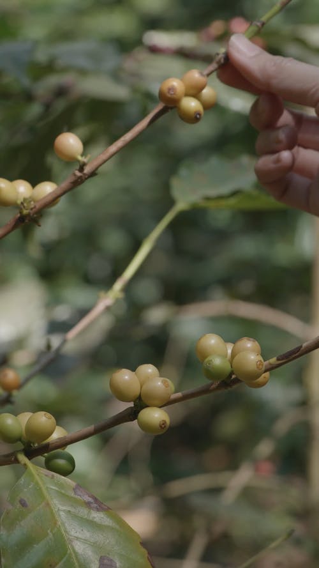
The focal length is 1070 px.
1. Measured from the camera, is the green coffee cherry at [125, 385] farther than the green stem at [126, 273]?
Nope.
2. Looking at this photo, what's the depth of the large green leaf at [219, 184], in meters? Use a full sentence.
The large green leaf at [219, 184] lies at roughly 0.661 m from the camera.
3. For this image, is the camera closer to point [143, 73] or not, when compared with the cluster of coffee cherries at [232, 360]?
Nope.
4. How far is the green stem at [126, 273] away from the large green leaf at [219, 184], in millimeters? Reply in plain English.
Straight-line distance, the green stem at [126, 273] to the large green leaf at [219, 184]: 121 mm.
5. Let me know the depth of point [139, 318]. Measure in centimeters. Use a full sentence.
Point [139, 318] has a depth from the camera of 87.3 cm.
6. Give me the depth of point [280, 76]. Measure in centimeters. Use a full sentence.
The distance from the camera to point [280, 76] is 50.0 cm.
